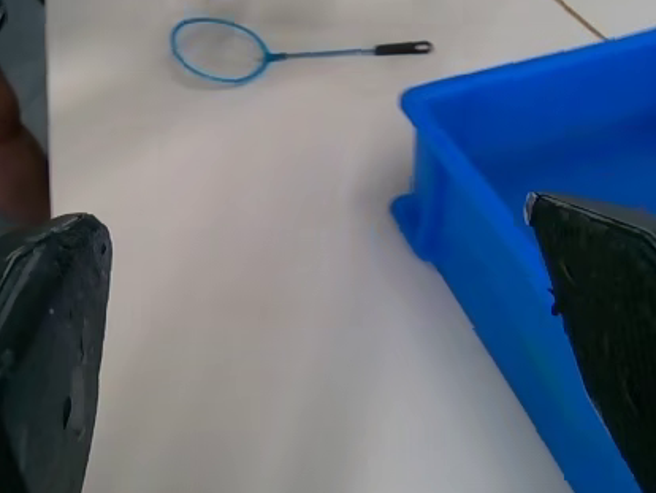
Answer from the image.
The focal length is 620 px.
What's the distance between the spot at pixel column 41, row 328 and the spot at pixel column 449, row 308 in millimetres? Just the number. 270
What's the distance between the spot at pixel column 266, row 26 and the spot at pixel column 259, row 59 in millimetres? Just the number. 41
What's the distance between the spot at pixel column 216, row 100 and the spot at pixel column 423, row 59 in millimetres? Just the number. 147
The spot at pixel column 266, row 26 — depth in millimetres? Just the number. 454
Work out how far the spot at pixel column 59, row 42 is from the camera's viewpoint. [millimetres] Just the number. 448
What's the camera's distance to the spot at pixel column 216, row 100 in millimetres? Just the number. 413
